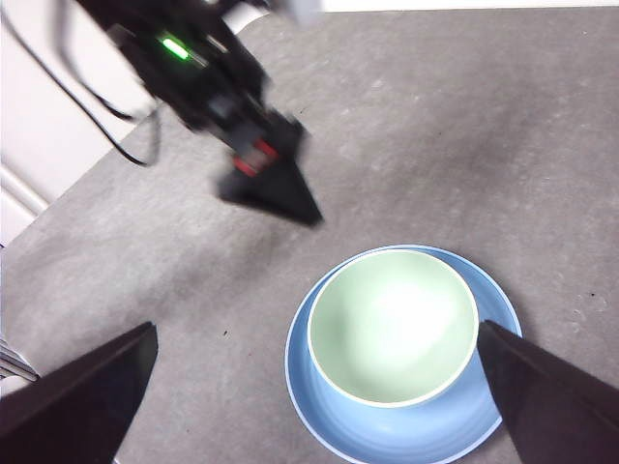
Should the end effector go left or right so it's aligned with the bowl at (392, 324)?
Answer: Right.
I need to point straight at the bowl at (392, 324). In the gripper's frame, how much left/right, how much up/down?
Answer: Right: 6.8 cm; down: 15.2 cm.
